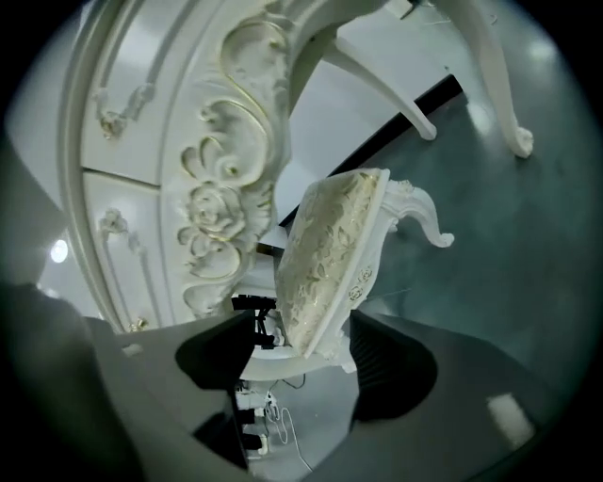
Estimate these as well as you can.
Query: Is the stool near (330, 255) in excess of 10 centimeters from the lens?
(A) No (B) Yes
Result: B
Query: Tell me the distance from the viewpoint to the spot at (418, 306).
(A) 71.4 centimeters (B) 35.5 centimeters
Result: B
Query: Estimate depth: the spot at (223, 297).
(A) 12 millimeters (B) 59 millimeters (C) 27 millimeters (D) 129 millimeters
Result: D
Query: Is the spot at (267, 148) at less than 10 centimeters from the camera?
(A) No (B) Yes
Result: B
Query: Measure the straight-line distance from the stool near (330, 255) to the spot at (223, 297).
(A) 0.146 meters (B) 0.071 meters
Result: A
